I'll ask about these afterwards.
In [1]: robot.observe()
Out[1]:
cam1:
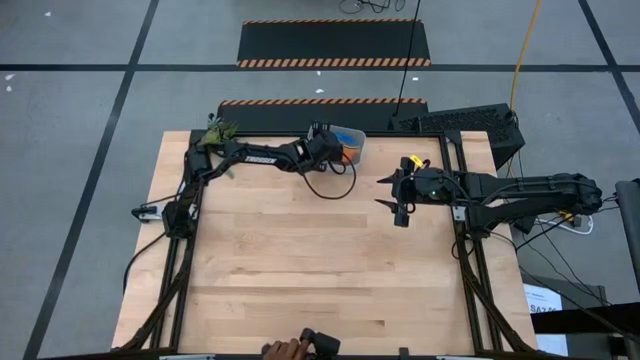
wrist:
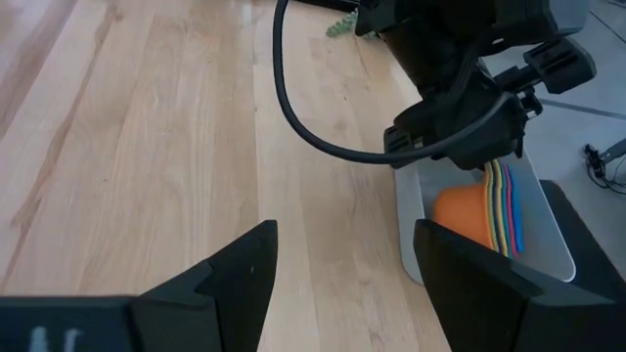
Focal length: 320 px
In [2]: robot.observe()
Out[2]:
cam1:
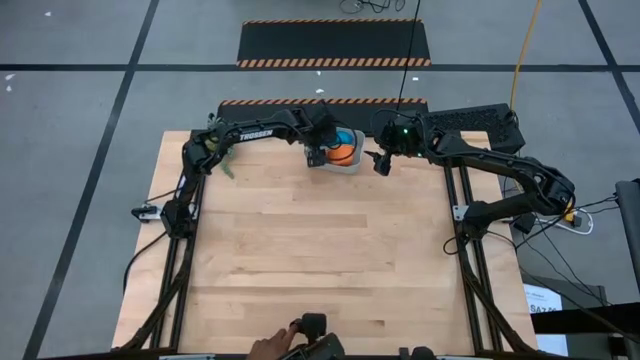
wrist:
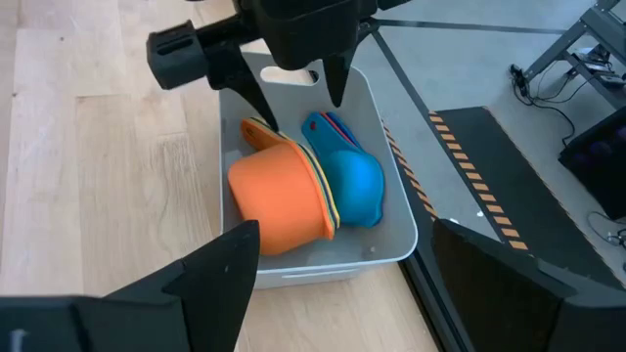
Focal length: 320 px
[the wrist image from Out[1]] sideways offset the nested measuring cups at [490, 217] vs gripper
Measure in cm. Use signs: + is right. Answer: 16.1
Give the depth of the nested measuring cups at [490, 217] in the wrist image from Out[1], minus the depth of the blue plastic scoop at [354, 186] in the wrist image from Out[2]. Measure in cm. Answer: 4.6
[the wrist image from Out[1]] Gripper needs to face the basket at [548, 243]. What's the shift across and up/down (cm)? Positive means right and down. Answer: [22.3, 11.6]
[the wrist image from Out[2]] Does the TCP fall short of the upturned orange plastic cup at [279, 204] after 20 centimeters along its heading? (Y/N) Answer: N.
